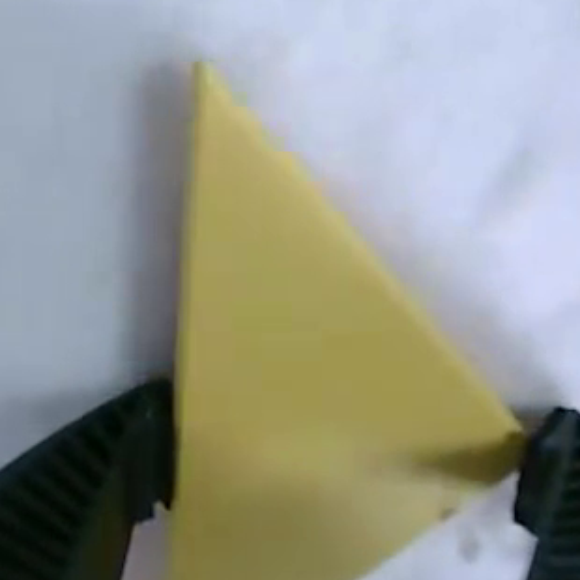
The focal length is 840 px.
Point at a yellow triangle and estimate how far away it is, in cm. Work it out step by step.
Pixel: (337, 429)
Edges: (176, 385), (499, 403)
Apparent size = sqrt((499 - 176)^2 + (403 - 385)^2) = 324 px
Actual size ≈ 4.5 cm
Distance from the camera = focal length * actual size / apparent size = 840 * 4.5 / 324 = 11.7 cm
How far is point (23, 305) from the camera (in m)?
0.12
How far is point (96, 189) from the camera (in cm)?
11.5
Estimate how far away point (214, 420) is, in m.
0.12
